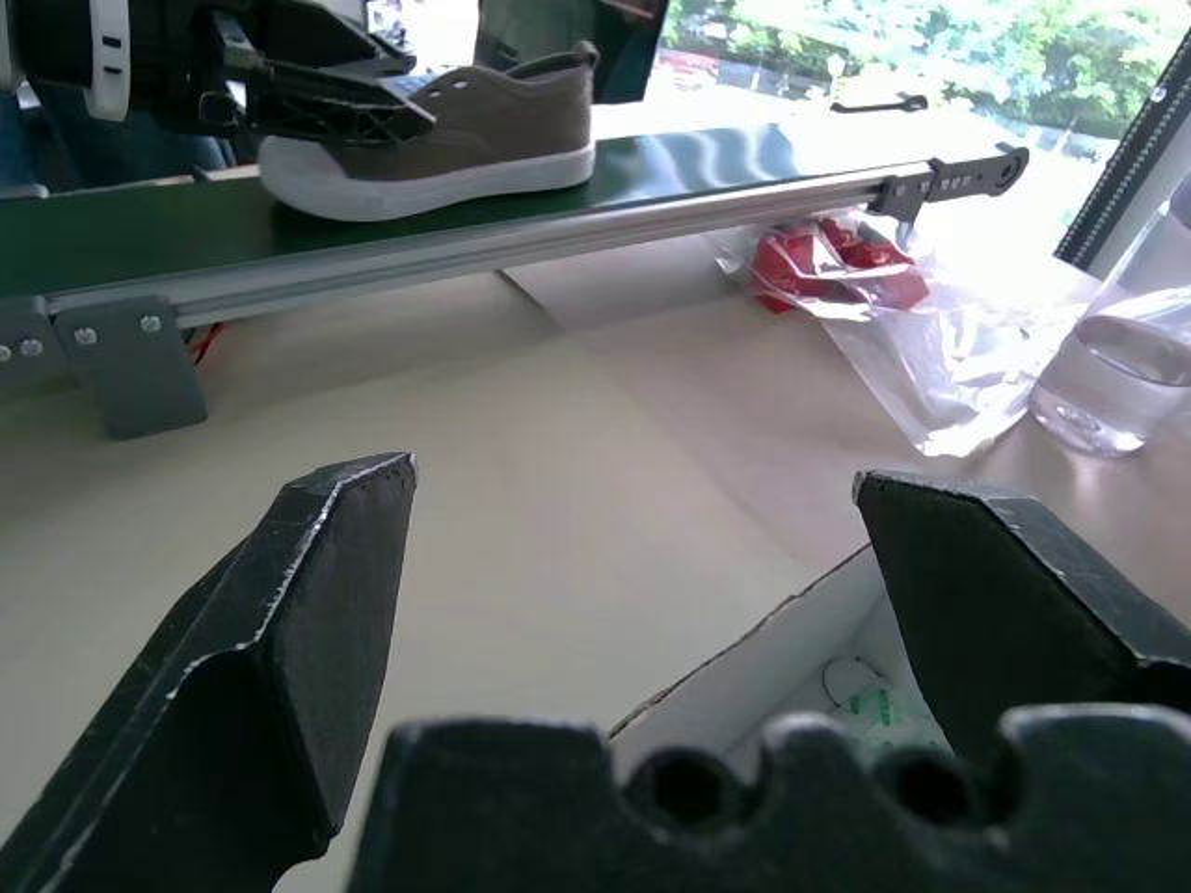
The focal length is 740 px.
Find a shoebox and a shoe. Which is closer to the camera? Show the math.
Shoebox: pixel (829, 652), depth ≈ 26.1 cm
Shoe: pixel (510, 131), depth ≈ 34.3 cm
Depths: 26.1 < 34.3
Closer: shoebox
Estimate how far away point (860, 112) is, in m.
0.533
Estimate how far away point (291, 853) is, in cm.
6.6
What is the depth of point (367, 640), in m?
0.080
